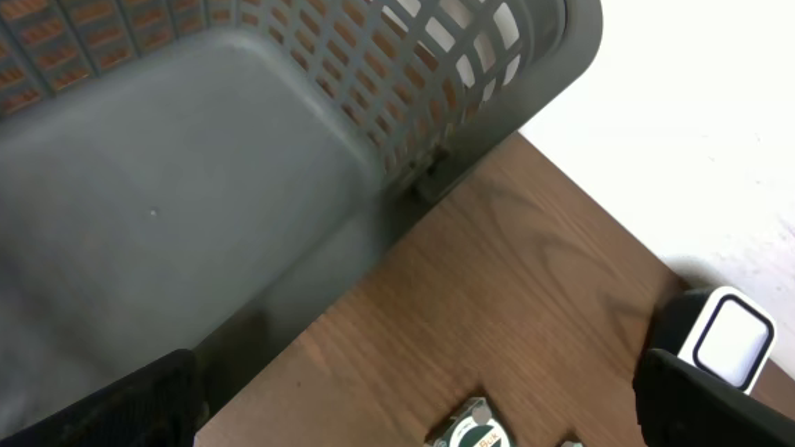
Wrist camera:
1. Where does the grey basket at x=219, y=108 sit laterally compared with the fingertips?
Left: 169 mm
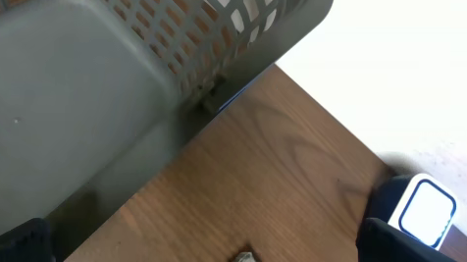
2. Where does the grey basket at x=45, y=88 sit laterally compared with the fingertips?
Left: 180 mm
